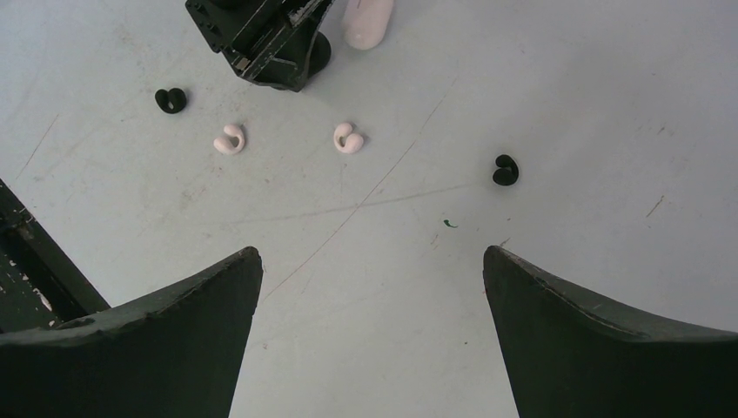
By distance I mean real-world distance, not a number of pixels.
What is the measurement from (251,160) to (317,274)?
0.382 feet

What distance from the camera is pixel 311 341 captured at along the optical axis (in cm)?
30.5

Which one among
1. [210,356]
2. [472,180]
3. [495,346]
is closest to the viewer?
[210,356]

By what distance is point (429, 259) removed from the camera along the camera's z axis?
0.32 m

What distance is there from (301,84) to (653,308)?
0.35m

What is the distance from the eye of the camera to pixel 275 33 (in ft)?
0.80

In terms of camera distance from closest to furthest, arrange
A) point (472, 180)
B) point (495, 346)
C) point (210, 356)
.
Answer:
point (210, 356) < point (495, 346) < point (472, 180)

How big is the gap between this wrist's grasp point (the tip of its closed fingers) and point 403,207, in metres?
0.18

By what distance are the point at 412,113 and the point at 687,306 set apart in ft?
0.92

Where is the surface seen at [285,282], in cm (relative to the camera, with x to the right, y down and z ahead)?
(-7.2, 6.1, 31.3)

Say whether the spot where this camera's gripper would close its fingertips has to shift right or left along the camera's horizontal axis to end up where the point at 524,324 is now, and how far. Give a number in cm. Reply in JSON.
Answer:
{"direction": "right", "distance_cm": 4.5}

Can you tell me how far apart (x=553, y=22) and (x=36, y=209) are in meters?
0.50

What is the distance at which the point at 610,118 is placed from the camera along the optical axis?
0.34m

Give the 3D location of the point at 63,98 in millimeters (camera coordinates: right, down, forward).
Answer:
(-286, -103, 344)

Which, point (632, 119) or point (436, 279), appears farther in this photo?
point (632, 119)

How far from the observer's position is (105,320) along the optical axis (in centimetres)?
8.0

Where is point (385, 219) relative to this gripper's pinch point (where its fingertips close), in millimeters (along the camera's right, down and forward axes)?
(13, -10, 172)

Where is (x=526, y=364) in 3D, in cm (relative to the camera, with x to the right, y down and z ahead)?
(4.4, 4.4, 10.7)

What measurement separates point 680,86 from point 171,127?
466 mm

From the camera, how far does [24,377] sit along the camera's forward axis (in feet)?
0.17

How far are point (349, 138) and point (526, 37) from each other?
0.644ft

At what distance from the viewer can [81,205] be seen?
0.33 meters

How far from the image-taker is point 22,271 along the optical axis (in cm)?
31.7

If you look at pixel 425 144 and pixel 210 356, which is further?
pixel 425 144

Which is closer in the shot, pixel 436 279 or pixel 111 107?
pixel 436 279

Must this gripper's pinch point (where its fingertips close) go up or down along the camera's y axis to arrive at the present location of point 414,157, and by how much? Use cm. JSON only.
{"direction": "up", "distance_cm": 6.4}

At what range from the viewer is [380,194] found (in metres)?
0.33
